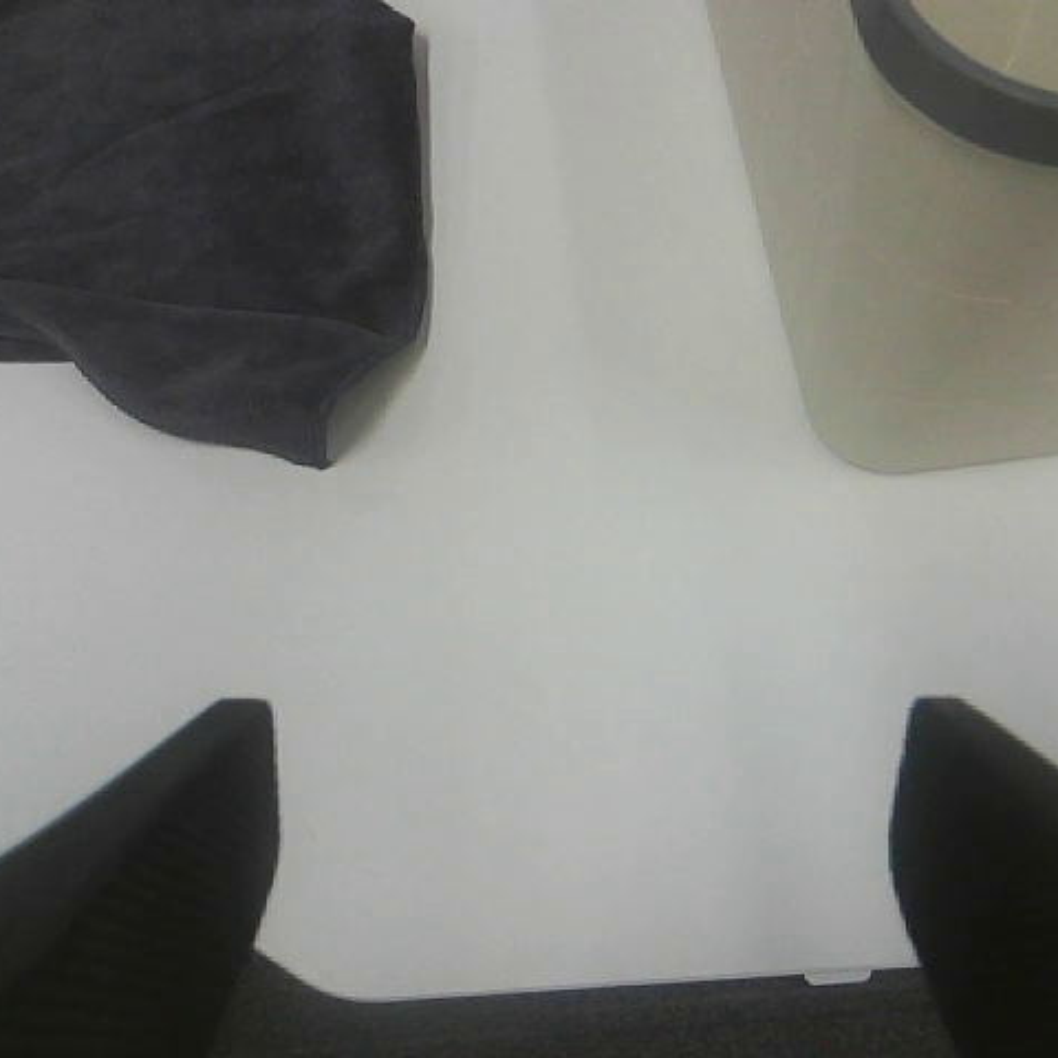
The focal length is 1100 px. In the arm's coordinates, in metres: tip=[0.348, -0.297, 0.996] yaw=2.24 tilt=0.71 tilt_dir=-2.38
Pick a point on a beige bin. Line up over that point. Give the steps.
Beige bin: pixel (988, 307)
Where the gripper would land: (624, 848)
Offset right in the picture ~ 0.105 m
Offset up in the picture ~ 0.141 m
Picture right, in the arm's axes = (cos(yaw), sin(yaw)) = (cos(2.24), sin(2.24)) = (-0.620, 0.784)
Picture up, in the arm's axes = (-sin(yaw), cos(yaw)) = (-0.784, -0.620)
Move = offset right * picture right + offset up * picture up = 0.105 * (-0.620, 0.784) + 0.141 * (-0.784, -0.620) = (-0.176, -0.005) m
Goal = tip + move = (0.348, -0.297) + (-0.176, -0.005) = (0.172, -0.302) m
Distance to move = sqrt((-0.176)**2 + (-0.005)**2) = 0.176 m
Lined up before moving (within 0.02 m)? 0.176 >= 0.02, so no
